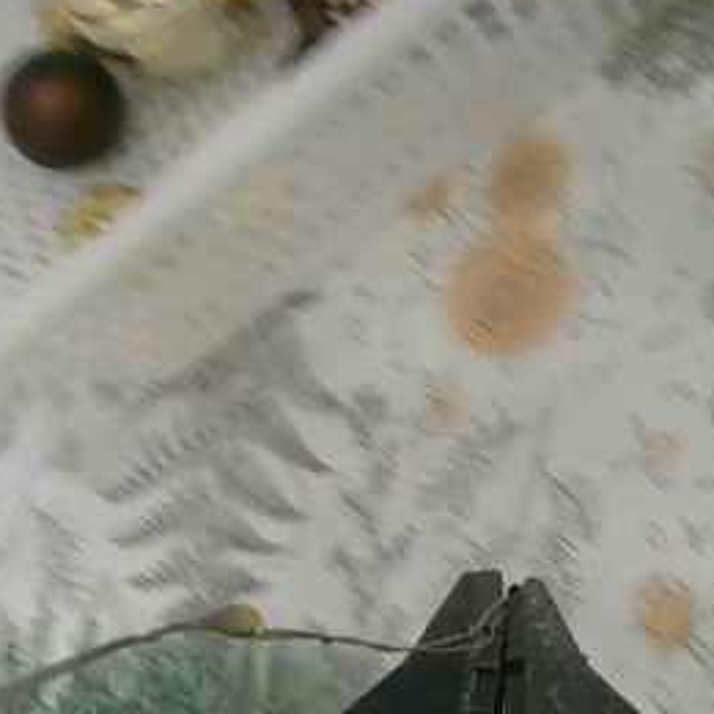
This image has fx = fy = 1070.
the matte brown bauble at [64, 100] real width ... 4.4cm.
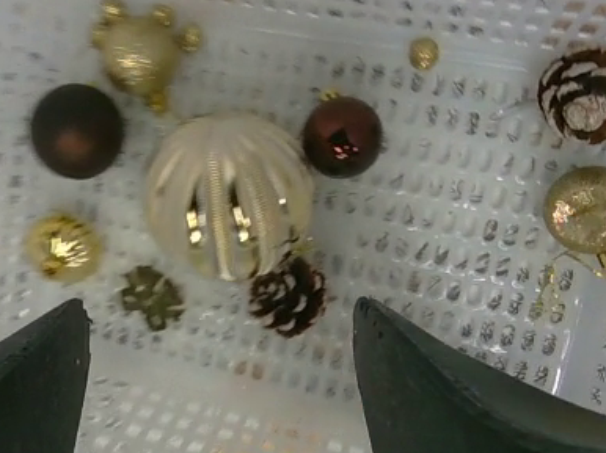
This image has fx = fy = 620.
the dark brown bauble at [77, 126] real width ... 4.3cm.
